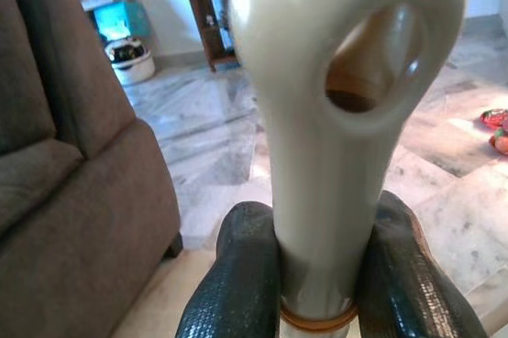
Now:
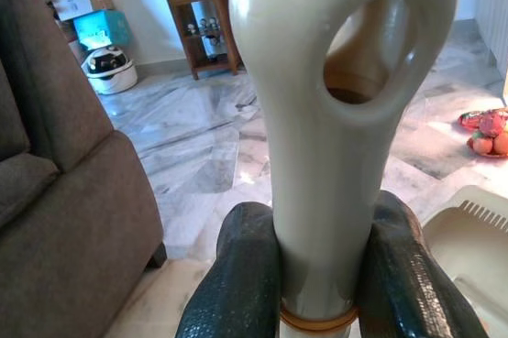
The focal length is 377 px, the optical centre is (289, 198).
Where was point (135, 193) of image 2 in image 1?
[155, 182]
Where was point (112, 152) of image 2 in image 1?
[134, 140]
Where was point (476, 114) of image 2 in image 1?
[499, 111]
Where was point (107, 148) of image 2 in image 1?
[129, 137]
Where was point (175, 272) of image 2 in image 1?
[191, 262]
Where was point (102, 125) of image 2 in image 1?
[125, 113]
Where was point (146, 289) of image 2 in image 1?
[162, 278]
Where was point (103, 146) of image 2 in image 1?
[125, 134]
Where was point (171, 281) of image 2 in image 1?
[187, 271]
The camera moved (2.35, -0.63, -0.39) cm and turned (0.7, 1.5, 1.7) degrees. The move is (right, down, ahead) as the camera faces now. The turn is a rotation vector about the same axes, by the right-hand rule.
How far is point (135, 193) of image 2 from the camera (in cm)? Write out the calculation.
Same point in image 1: (155, 182)
Lens distortion: small
Without the rotation = (155, 182) rotated by (-0.7, -1.5, -1.7) degrees = (143, 191)
Parallax in x = 143 − 135 = 8 px, too small to triangulate
Depth by eye ≈ 95.5 cm
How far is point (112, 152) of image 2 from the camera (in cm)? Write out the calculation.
Same point in image 1: (134, 140)
Lens distortion: small
Without the rotation = (134, 140) rotated by (-0.7, -1.5, -1.7) degrees = (121, 149)
Parallax in x = 121 − 112 = 9 px, too small to triangulate
Depth by eye ≈ 89.1 cm
